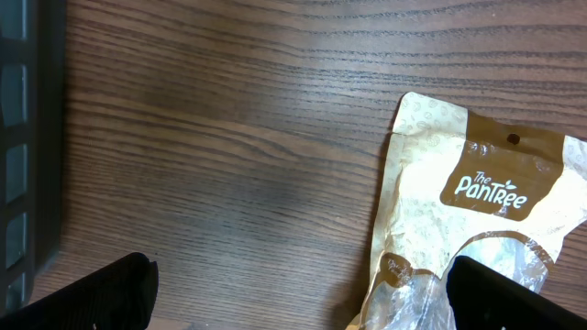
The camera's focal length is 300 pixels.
**Question:** Find the depth of the point at (339, 17). Use a full sentence.
**Answer:** The point at (339, 17) is at a depth of 17.3 cm.

**Question:** Distance of the point at (254, 172) from the lens? Use a full sentence.
**Answer:** The depth of the point at (254, 172) is 19.8 cm.

**Question:** Depth estimate for the point at (84, 147), please. Use a full sentence.
**Answer:** The camera depth at the point at (84, 147) is 18.8 cm.

**Question:** Checking: how far is the point at (399, 184) from my camera right now? Use a full sentence.
**Answer:** As far as I can tell, the point at (399, 184) is 19.1 cm from the camera.

**Question:** Camera-to-point at (415, 164) range? Use a full sentence.
**Answer:** The distance from the camera to the point at (415, 164) comes out to 18.6 cm.

**Question:** Can you tell how far the point at (49, 239) is from the camera? Use a full sentence.
**Answer:** From the viewpoint of this photo, the point at (49, 239) is 18.9 cm away.

**Question:** depth from camera for the point at (40, 186)
Use a full sentence.
**Answer:** The distance between the lens and the point at (40, 186) is 16.4 cm.

